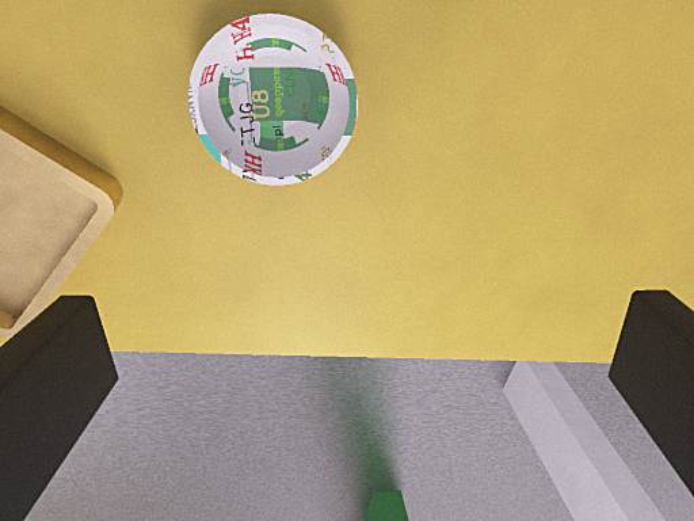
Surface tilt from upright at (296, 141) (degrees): 42 degrees
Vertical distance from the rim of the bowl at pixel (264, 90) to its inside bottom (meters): 0.032 m
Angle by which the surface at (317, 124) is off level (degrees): 49 degrees
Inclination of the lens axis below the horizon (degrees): 56 degrees
